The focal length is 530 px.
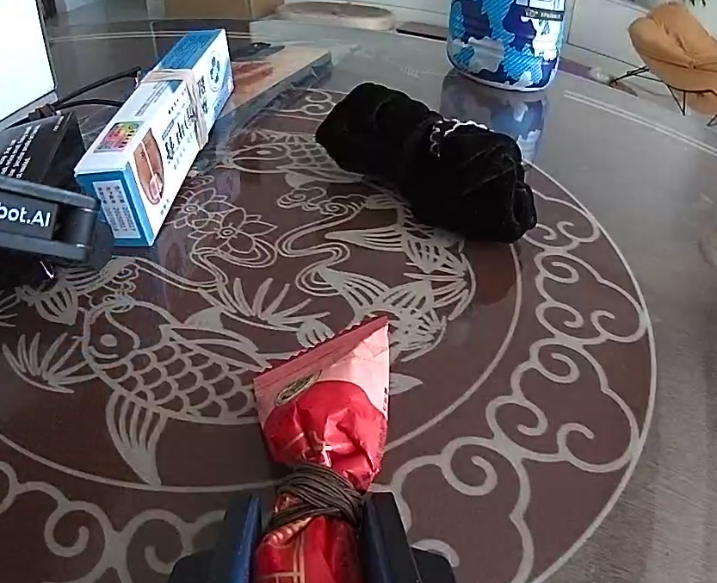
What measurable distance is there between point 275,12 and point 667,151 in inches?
111.06

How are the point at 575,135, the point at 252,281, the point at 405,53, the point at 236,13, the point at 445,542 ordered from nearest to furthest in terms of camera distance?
1. the point at 445,542
2. the point at 252,281
3. the point at 575,135
4. the point at 405,53
5. the point at 236,13

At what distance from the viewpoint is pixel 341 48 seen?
0.44 metres

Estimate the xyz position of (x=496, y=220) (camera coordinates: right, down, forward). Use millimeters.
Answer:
(56, -30, 211)

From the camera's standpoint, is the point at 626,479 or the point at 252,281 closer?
the point at 626,479

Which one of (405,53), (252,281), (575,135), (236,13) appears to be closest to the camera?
(252,281)

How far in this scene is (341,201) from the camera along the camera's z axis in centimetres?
24.3

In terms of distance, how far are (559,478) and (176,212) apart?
0.633 feet

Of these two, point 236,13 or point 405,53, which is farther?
point 236,13

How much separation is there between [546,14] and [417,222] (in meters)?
0.24

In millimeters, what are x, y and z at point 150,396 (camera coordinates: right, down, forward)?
(-66, 32, 155)

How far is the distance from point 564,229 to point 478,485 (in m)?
0.15

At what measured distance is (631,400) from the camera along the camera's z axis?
0.17 meters

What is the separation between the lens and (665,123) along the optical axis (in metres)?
0.39

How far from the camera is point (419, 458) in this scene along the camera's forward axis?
0.476ft

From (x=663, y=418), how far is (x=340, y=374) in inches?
4.68

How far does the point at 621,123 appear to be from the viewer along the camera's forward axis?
36.8 centimetres

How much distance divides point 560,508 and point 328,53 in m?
0.36

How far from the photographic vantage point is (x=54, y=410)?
14.8cm

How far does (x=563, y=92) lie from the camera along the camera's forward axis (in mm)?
404

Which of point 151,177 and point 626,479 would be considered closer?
point 626,479

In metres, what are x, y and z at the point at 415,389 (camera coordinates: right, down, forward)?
(0.018, 0.031, 0.164)

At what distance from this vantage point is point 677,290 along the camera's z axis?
0.708ft
